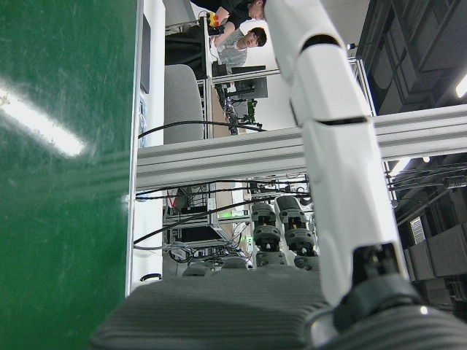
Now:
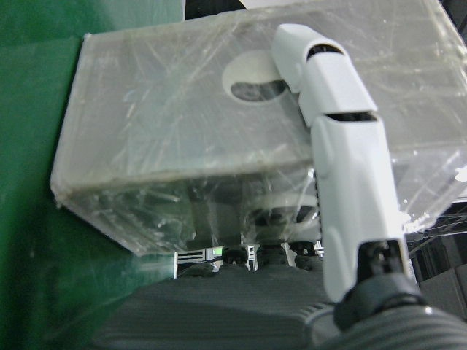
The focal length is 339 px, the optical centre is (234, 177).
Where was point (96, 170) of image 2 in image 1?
out of view
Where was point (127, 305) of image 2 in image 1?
on the gripper
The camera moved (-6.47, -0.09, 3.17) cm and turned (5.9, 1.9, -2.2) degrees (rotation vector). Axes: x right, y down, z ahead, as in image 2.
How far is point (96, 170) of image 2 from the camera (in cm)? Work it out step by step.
Same point in image 1: out of view, so can't triangulate
Depth by eye ≈ 10.0 cm
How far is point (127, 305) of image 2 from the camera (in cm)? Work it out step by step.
Same point in image 1: it moves with the camera, so can't triangulate
Depth by eye ≈ 8.6 cm
